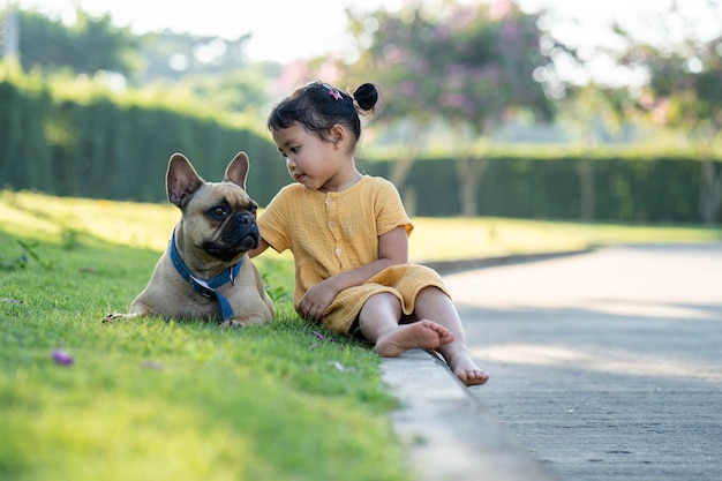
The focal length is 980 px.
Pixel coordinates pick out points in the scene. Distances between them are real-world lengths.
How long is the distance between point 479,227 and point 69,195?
8921 mm

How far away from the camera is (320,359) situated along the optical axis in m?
3.74

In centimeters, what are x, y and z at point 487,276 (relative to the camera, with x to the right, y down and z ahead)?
(172, 49, 1330)

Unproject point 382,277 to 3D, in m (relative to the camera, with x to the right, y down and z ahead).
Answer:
(0.11, 0.18, 4.86)

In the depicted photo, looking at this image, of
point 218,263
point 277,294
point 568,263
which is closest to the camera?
point 218,263

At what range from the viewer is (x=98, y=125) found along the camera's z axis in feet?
63.1

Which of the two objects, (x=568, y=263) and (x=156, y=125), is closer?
(x=568, y=263)

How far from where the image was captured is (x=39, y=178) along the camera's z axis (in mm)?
17516

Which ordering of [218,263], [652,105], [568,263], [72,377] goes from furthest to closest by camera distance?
[652,105] > [568,263] > [218,263] > [72,377]

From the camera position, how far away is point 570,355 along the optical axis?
6582 mm

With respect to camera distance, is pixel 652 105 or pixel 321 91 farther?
pixel 652 105

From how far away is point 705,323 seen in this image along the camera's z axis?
8.59 meters

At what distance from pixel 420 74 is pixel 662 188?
10.1 m

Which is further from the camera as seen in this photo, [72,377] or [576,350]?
[576,350]

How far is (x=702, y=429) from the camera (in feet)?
14.0

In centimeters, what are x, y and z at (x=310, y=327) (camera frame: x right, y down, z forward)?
(-25, 43, 488)

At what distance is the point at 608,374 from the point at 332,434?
11.8 ft

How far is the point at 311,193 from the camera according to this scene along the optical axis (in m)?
5.05

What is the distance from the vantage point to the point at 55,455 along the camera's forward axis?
2166 mm

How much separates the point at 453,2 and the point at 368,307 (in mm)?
27294

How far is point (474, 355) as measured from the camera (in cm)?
657

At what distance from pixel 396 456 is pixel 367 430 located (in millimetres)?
225

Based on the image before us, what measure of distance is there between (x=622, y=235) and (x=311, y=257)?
20.6 meters
